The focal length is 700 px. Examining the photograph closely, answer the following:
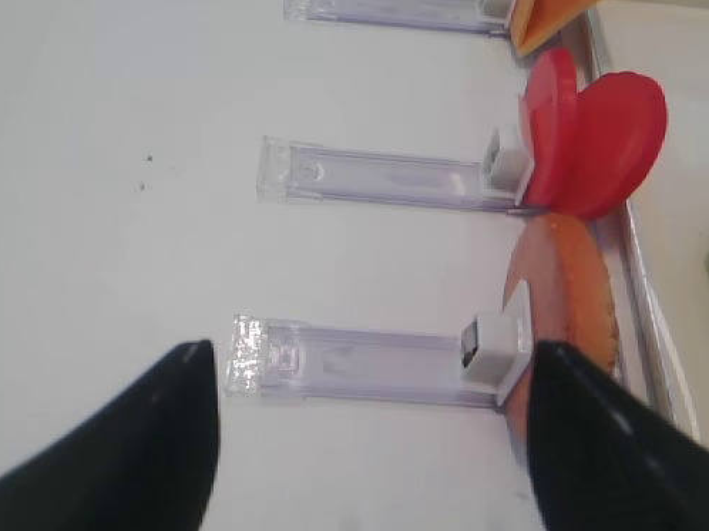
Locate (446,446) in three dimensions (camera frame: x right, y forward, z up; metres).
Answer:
(0.037, 0.288, -0.072)

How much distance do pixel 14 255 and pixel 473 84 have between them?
0.812 feet

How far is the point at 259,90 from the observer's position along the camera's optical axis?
37.6cm

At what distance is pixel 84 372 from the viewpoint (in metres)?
0.303

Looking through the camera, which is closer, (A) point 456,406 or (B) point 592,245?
(B) point 592,245

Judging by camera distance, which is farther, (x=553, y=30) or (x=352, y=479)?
(x=553, y=30)

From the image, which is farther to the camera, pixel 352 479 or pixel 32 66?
pixel 32 66

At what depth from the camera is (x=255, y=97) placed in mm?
373

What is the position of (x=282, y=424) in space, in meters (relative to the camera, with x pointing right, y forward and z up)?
(-0.029, 0.292, -0.064)

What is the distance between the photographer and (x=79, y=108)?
36.9 centimetres

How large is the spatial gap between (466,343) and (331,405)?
0.205 feet

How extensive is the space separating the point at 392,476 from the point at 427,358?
0.050 metres

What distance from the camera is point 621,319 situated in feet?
1.002

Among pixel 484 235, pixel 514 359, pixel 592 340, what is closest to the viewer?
pixel 592 340

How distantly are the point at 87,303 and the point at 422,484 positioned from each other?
16.4 centimetres

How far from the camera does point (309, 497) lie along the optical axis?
28.0cm

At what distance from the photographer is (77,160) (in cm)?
35.3

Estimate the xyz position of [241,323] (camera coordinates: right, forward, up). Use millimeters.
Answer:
(-50, 312, -25)

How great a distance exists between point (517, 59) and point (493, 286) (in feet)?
0.486

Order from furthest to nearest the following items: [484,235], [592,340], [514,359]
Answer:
[484,235], [514,359], [592,340]

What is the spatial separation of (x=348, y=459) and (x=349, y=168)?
5.53 inches

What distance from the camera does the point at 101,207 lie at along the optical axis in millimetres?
340

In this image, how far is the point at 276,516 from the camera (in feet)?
0.910
